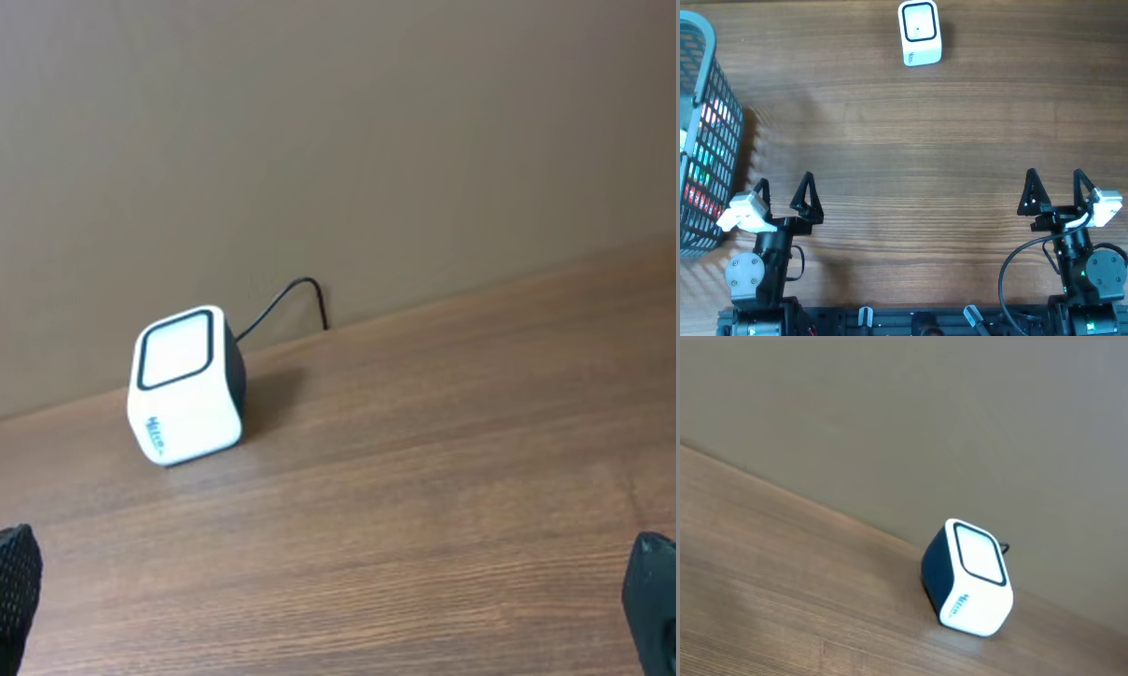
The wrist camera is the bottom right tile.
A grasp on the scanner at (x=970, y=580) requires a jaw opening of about 10.5 cm.
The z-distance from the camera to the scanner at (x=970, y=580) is 49.4 cm.
